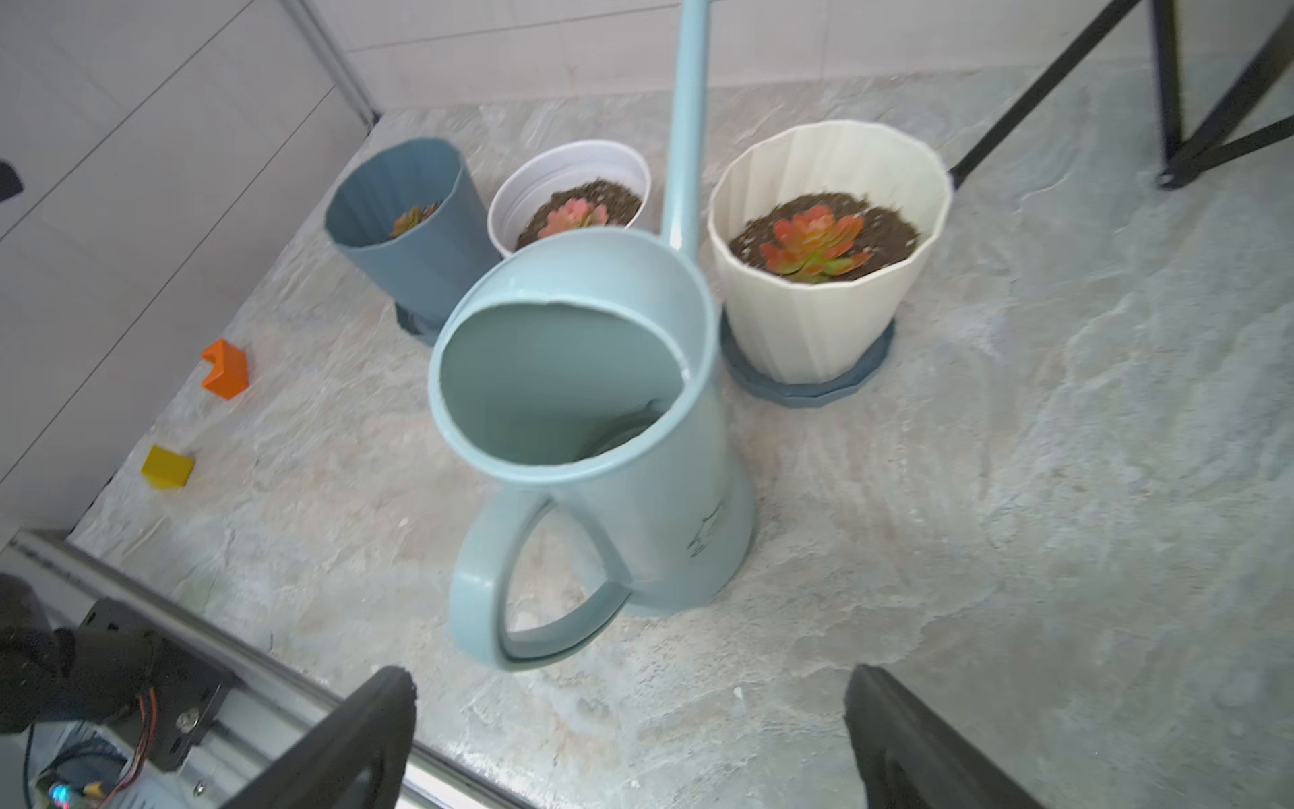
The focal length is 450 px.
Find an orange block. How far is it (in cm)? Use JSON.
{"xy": [226, 380], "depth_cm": 52.3}
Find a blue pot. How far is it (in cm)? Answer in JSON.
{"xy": [424, 265], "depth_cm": 40.6}
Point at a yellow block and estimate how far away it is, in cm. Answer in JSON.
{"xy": [168, 467], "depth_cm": 48.3}
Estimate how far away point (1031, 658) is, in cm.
26.5
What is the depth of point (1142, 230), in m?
0.359
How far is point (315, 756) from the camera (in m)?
0.069
